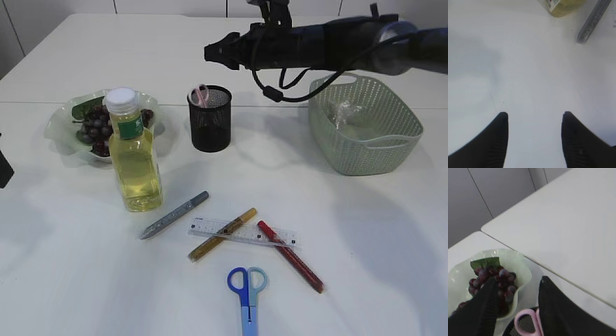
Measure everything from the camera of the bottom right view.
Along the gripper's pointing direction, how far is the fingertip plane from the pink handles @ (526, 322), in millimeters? 36 millimeters
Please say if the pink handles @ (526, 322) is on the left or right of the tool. Right
